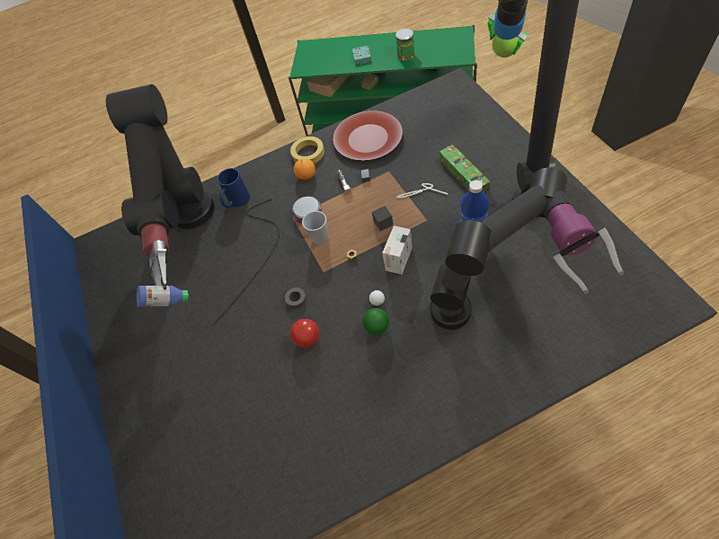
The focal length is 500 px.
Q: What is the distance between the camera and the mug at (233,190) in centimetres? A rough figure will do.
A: 152cm
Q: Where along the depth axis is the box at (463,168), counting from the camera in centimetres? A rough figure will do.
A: 148cm
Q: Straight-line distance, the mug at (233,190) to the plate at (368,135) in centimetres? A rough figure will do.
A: 48cm
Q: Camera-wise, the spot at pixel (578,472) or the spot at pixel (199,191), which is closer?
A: the spot at pixel (199,191)
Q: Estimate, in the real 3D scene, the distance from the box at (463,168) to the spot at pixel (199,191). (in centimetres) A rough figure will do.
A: 79cm
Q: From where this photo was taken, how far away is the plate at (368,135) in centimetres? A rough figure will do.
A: 167cm
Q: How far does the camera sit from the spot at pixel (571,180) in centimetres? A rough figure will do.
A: 145cm
